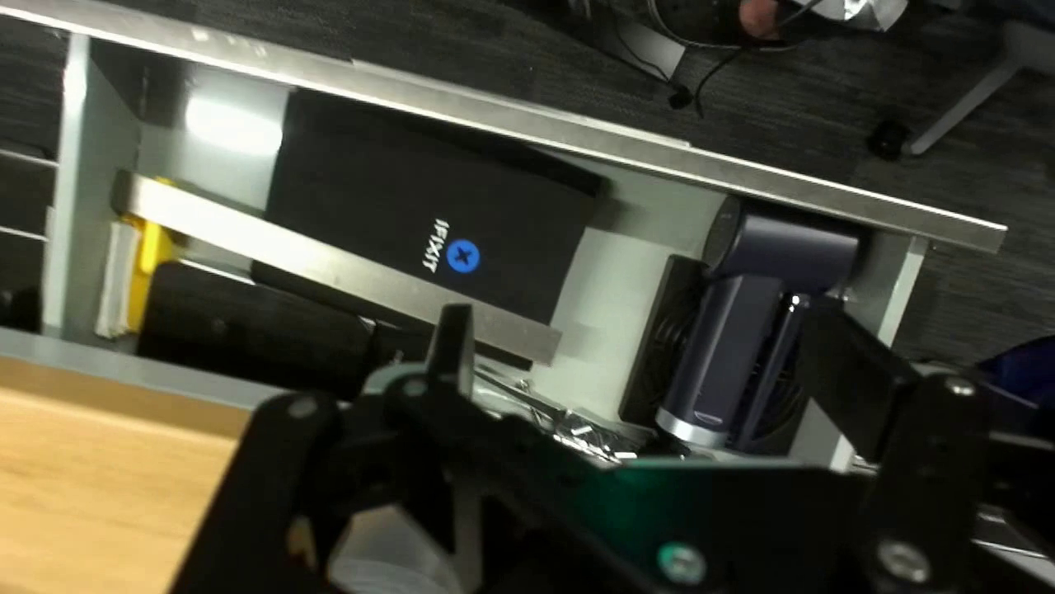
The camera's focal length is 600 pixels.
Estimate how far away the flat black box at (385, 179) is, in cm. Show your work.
Actual size ≈ 20.6 cm
Opposite edges: (283, 142), (575, 249)
Size in the image = √((575 − 283)² + (249 − 142)²) = 311 px
Depth = focal length × actual size ÷ size in the image = 600 × 20.6 ÷ 311 = 39.7 cm
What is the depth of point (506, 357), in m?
0.42
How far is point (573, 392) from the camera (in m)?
0.45
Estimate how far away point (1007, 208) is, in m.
1.25
